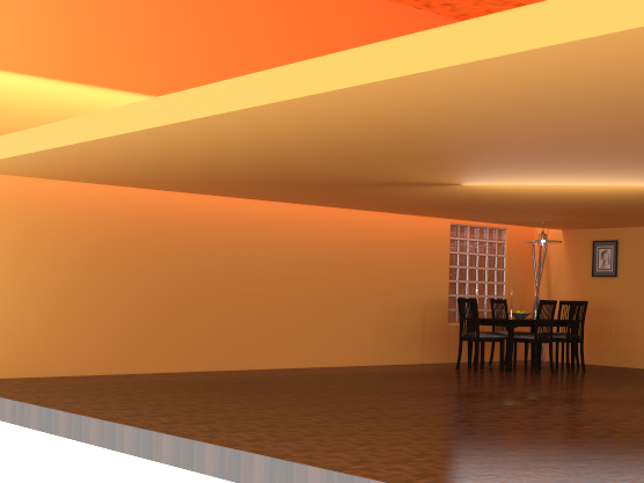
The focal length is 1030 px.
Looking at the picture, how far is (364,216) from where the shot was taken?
11.7 metres

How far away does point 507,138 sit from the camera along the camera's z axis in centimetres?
595

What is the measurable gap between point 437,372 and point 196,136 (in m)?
5.52

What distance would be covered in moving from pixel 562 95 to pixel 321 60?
3.61ft

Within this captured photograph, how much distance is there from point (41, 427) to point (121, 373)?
2.81m

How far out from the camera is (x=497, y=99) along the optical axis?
15.8ft

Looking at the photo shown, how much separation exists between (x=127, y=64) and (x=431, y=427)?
5.17 m

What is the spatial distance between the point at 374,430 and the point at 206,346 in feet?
14.7

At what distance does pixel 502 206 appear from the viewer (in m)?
10.3

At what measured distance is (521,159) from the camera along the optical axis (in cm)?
680

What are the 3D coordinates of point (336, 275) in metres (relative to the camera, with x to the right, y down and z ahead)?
(0.16, 0.37, 11.38)

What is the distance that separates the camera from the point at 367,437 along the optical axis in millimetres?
5695

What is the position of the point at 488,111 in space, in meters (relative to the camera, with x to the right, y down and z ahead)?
(0.82, -0.64, 5.13)

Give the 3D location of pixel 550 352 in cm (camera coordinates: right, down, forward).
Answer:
(252, 122, 1125)

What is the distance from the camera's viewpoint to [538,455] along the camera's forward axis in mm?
5160

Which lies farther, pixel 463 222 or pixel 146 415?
pixel 463 222

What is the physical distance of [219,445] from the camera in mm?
5248

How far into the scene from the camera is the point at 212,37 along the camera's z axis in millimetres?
10382

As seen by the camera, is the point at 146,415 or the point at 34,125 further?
the point at 34,125

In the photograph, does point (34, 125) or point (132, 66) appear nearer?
point (34, 125)

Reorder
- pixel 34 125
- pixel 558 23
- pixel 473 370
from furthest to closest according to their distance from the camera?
pixel 473 370, pixel 34 125, pixel 558 23

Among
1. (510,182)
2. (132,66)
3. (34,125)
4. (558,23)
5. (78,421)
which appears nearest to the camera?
(558,23)

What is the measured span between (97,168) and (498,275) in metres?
6.72
